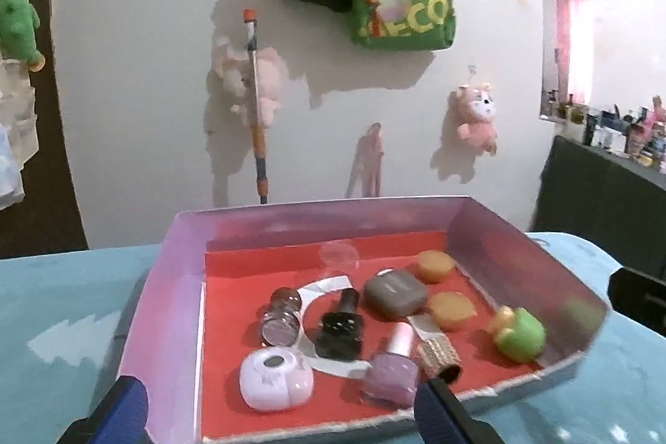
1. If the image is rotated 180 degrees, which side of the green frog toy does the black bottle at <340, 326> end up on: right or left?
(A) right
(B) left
(A) right
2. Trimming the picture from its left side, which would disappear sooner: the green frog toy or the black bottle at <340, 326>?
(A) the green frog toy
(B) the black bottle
(B) the black bottle
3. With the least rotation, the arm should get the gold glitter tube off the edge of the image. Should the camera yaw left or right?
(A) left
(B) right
(A) left
